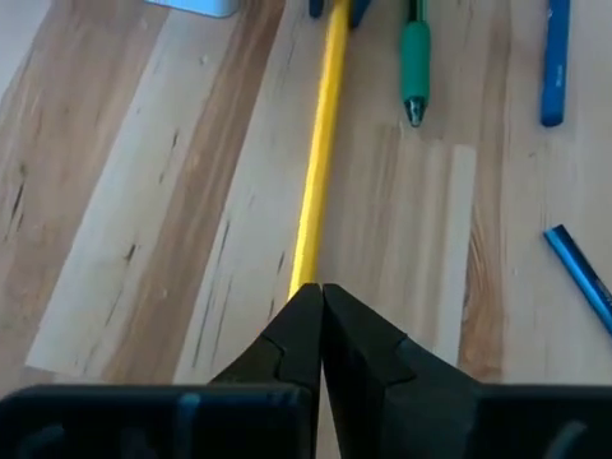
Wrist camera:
Operator: Looking at this photo, what's the depth of the spot at pixel <583, 239>?
Options: 10.6 cm | 15.5 cm
Robot: 15.5 cm
Operator: Range to the spot at pixel <407, 134>?
Options: 15.9 cm | 31.8 cm
Robot: 15.9 cm
Operator: At what distance from the camera does the spot at pixel <508, 376> appear?
Options: 27.0 cm | 13.6 cm
Robot: 13.6 cm
